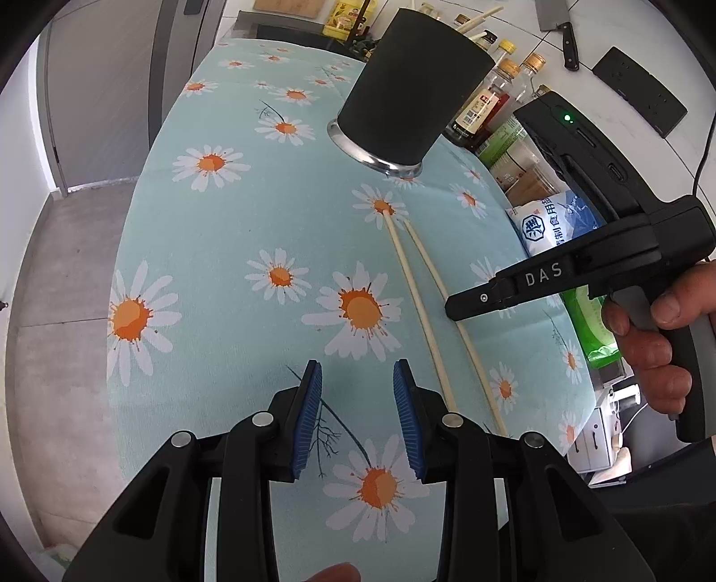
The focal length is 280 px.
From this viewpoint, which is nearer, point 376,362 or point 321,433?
point 321,433

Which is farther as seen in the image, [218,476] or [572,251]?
[572,251]

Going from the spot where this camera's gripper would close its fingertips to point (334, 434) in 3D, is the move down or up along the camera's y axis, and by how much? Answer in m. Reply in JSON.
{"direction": "down", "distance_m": 0.033}

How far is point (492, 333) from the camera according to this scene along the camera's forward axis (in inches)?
8.42

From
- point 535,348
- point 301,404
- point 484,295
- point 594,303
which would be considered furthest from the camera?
point 594,303

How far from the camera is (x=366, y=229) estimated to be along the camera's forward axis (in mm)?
205

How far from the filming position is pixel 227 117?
0.686 ft

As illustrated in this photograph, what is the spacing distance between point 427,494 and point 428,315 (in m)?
0.12

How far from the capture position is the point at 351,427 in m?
0.13

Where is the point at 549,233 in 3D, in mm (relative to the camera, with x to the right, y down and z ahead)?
(261, -92, 308)

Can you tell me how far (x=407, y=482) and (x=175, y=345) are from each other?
0.466ft

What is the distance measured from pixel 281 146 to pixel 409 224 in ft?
0.45

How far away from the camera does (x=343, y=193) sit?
0.21m

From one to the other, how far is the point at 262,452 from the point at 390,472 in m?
0.09

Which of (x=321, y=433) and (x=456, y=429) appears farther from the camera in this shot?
(x=321, y=433)

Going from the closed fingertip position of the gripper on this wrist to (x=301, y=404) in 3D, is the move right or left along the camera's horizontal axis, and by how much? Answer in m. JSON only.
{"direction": "left", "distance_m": 0.019}

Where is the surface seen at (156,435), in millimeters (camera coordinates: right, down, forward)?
(-92, 62, 89)

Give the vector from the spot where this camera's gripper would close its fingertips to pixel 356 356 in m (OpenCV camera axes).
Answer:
(-0.002, -0.003, 0.022)

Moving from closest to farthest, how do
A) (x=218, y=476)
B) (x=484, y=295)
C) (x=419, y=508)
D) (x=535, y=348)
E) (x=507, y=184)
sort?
(x=218, y=476) → (x=419, y=508) → (x=484, y=295) → (x=535, y=348) → (x=507, y=184)

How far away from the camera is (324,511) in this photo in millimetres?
104

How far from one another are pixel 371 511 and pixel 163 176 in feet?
0.83

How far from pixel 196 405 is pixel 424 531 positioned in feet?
0.46

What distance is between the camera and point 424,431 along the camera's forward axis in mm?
76

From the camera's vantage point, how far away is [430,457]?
2.65 inches

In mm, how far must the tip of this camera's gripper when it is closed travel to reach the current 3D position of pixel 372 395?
25

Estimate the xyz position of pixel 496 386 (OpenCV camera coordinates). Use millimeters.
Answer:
(106, 67, 188)

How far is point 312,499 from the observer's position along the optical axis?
0.347 feet
